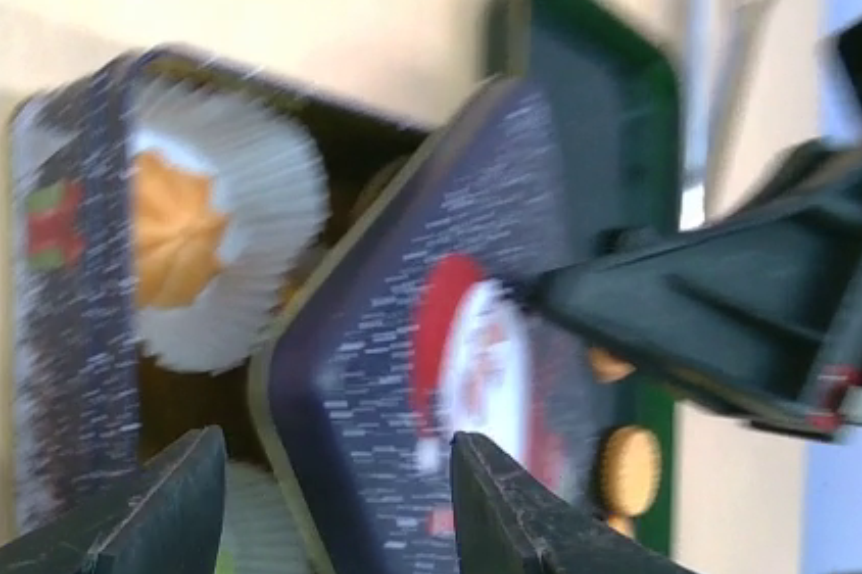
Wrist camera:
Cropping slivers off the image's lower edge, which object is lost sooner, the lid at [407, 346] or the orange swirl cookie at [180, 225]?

the lid

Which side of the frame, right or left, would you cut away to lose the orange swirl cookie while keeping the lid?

left

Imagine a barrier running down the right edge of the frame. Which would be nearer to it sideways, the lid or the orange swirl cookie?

the lid

